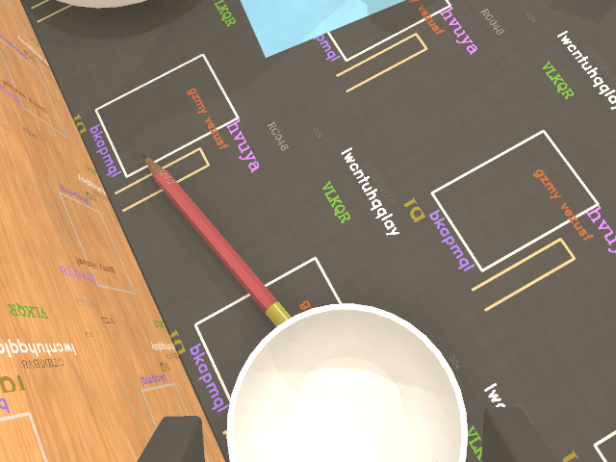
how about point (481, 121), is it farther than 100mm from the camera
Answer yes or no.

yes

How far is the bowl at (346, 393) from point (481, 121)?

191mm

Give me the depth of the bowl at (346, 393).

266mm

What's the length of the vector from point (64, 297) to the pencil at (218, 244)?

323mm

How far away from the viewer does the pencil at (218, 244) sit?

291mm

